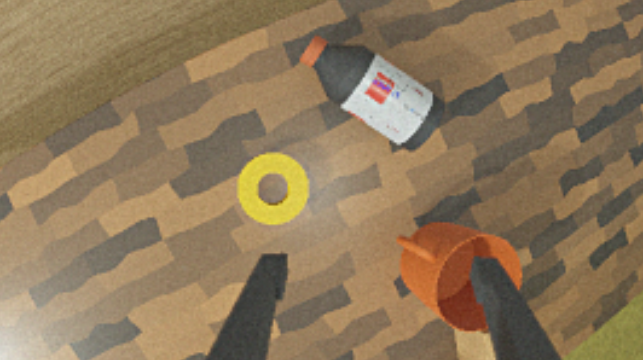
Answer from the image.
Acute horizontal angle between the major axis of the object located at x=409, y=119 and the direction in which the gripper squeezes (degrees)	30
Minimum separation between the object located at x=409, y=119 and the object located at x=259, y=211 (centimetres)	6.7
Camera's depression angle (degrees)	79
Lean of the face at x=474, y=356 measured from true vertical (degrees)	1
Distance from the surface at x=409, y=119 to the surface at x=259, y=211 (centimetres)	16.7
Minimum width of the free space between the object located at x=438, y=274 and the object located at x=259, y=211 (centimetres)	9.7
